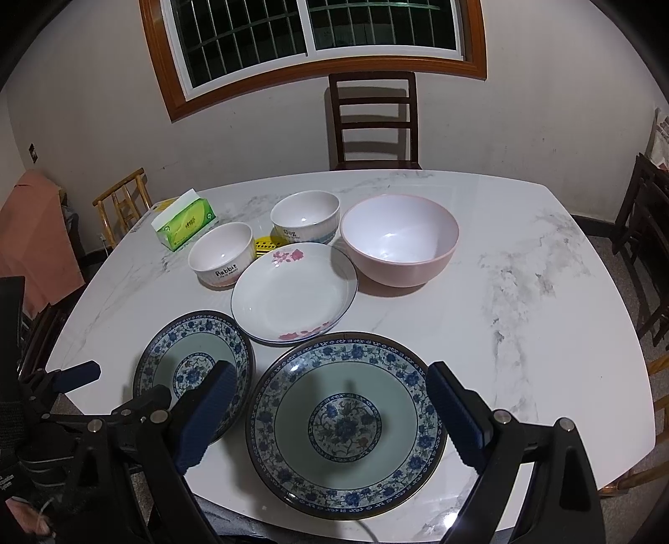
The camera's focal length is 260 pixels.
Quick check: how far is the point at (393, 179) from the point at (401, 224) (inches)? Number only.
Answer:
10.0
Please compare the point at (246, 343) and the point at (312, 273) and say which is nearer to the camera.
Answer:
point at (246, 343)
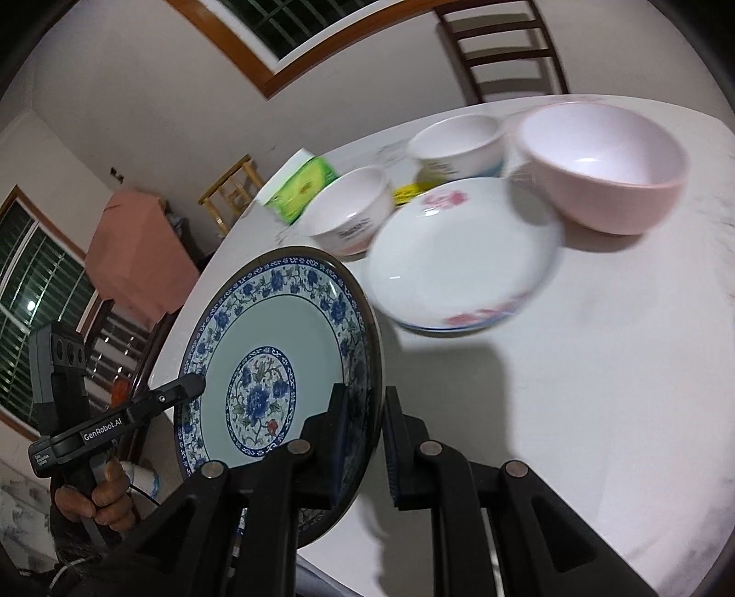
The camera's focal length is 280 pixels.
Quick check: how far is the point at (215, 196) from the point at (225, 99) (inches)? Number only.
Answer:
25.9
Please compare the point at (124, 371) and the point at (225, 99) and say which is nearer to the camera.
Answer:
point at (225, 99)
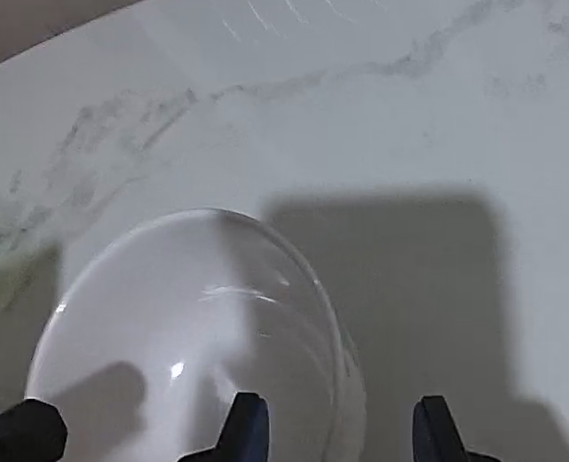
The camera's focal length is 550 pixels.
Quick check: how far is the point at (94, 348) from the point at (335, 197) (inches)? Number only.
Answer:
4.4
Please compare the point at (335, 197) and the point at (470, 229) and say which is nearer to the camera.
Answer:
point at (470, 229)
